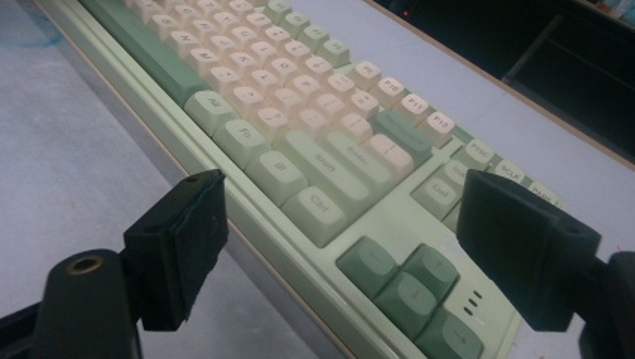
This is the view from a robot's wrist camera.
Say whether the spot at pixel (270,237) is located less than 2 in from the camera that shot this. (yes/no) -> no
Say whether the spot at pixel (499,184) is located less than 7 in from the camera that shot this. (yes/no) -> yes
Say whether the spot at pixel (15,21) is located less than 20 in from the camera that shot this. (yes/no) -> yes
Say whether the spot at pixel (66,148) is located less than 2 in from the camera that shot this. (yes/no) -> no
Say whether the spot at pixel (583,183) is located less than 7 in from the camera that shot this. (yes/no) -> no
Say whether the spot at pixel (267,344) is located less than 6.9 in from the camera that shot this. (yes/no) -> yes
